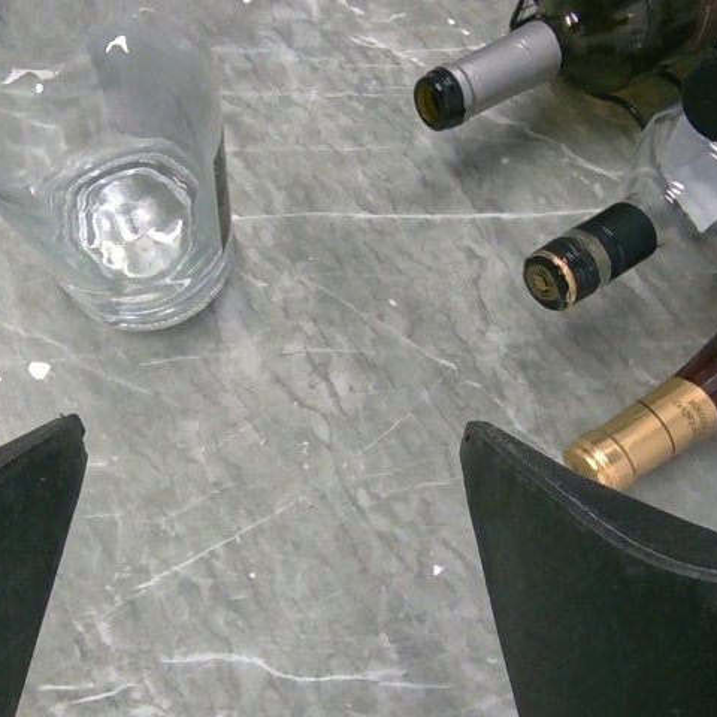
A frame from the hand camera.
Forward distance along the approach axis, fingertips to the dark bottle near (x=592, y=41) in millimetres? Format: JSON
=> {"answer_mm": 238}
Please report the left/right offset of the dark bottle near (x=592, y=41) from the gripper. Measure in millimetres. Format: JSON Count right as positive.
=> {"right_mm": 150}
